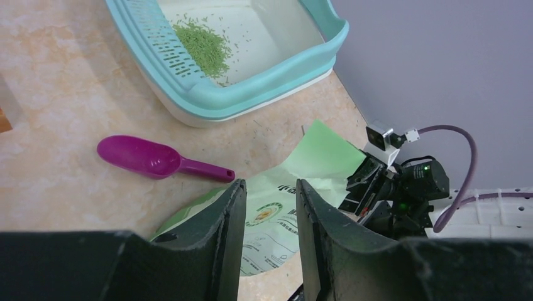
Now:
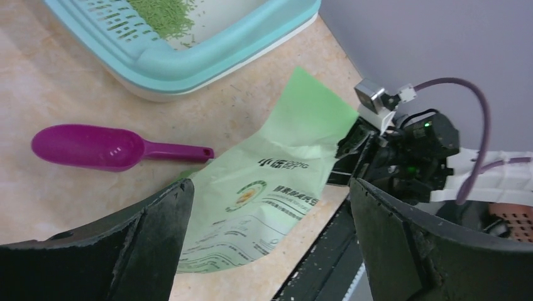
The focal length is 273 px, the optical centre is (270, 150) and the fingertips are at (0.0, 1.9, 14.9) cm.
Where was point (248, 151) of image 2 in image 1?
[271, 177]
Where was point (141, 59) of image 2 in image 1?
[192, 90]
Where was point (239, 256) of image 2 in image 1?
[251, 266]
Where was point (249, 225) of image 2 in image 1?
[263, 242]
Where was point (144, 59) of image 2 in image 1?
[194, 91]
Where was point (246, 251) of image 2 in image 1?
[258, 263]
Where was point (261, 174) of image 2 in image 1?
[278, 197]
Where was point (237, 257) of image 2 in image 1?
[248, 267]
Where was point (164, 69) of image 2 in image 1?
[207, 100]
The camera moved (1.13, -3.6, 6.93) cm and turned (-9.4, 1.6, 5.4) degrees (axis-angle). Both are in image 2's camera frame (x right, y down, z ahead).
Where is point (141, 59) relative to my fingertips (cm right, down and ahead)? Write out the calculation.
Same point in image 1: (192, 90)
Lens distortion: small
With the camera's turn undone = (192, 90) rotated by (9.4, -1.6, -5.4) degrees = (172, 49)
Shift in x = 172 - 141 = 31 px
Pixels from centre = 172 - 270 = -98 px
Depth = (focal length * move right - pixels from centre * move ahead) / shift = (273 * 1.13 - (-98) * 6.93) / 31 = (308.49 - (-679.14)) / 31 = 987.63 / 31 = 31.9 cm
Right of the camera ~ -15.2 cm
Down from the camera ~ -10.8 cm
From the fingertips = (right, down, depth) - fingertips = (-15.2, -10.8, 31.9) - (0.0, 1.9, 14.9) = (-15.2, -12.7, 17.0) cm
If I closed now, would that point be between the fingertips? no
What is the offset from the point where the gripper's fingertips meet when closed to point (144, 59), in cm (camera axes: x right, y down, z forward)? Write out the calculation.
Same point in image 1: (194, 91)
Lens distortion: small
With the camera's turn undone = (194, 91) rotated by (9.4, -1.6, -5.4) degrees = (174, 50)
Shift in x = 174 - 144 = 30 px
Pixels from centre = 174 - 270 = -96 px
Depth = (focal length * move right - pixels from centre * move ahead) / shift = (273 * 1.13 - (-96) * 6.93) / 30 = (308.49 - (-665.28)) / 30 = 973.77 / 30 = 32.5 cm
Right of the camera ~ -15.2 cm
Down from the camera ~ -10.9 cm
From the fingertips = (right, down, depth) - fingertips = (-15.2, -10.9, 32.5) - (0.0, 1.9, 14.9) = (-15.2, -12.8, 17.6) cm
If I closed now, would that point be between the fingertips? no
